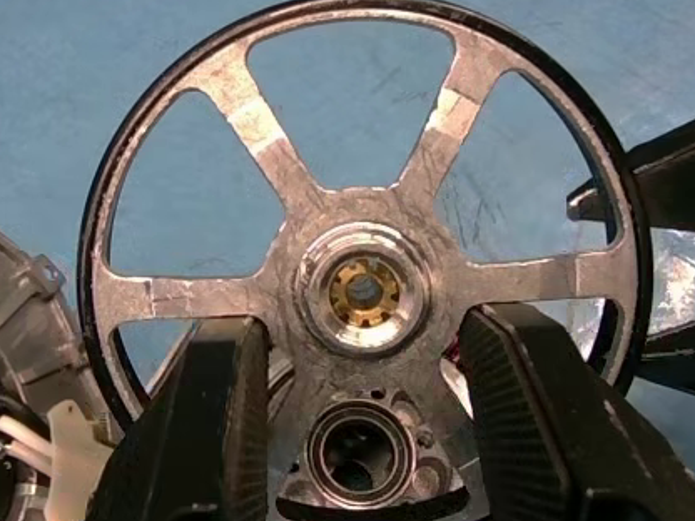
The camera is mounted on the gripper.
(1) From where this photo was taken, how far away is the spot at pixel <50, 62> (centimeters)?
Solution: 23.8 centimeters
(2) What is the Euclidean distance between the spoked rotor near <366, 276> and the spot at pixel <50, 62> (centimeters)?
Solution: 19.8 centimeters
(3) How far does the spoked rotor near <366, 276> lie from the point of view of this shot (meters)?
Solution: 0.095 meters
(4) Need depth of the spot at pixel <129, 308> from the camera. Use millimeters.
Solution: 96 millimeters
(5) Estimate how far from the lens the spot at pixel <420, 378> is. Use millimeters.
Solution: 99 millimeters
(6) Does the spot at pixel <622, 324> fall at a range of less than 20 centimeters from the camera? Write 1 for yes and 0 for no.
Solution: 1
